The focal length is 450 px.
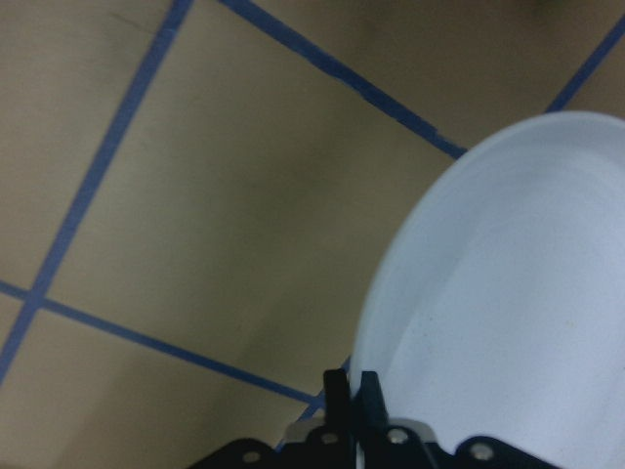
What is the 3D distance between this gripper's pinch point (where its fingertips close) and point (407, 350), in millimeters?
53

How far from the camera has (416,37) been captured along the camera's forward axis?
274 millimetres

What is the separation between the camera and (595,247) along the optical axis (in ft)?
0.686

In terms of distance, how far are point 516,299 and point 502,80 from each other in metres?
0.158

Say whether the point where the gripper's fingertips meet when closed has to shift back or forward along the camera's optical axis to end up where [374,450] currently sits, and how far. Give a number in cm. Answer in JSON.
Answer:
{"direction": "back", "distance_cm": 5.1}

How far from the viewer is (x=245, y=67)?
26.7 centimetres

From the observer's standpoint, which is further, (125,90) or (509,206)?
(125,90)

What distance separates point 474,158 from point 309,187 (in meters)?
0.141

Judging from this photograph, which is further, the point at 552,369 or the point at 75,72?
the point at 75,72

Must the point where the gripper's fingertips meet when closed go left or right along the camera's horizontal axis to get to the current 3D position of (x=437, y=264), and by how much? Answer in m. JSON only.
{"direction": "right", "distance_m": 0.041}

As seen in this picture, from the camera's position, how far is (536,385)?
0.216 meters

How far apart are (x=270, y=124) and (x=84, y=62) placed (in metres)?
0.110

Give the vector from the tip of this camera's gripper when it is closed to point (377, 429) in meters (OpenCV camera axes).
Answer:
(0.004, -0.007, -0.042)

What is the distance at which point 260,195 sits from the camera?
1.001 ft

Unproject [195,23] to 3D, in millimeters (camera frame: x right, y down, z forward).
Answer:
(-67, -119, 253)

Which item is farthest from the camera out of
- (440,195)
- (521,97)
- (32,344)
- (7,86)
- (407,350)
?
(32,344)

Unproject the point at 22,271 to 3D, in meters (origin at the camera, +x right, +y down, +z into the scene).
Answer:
(-0.196, 0.023, 0.303)

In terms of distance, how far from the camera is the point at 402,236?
18.3 centimetres

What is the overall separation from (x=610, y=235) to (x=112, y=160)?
0.901 ft

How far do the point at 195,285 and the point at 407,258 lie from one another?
18.9 centimetres

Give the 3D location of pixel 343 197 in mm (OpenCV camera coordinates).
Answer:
(20, -27, 315)

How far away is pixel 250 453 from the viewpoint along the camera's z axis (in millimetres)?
105

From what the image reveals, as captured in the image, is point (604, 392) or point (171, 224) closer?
point (604, 392)

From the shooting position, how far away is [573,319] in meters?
0.213

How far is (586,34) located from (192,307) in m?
0.324

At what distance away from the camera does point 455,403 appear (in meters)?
0.210

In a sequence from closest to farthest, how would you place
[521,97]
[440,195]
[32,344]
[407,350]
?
[440,195], [407,350], [521,97], [32,344]
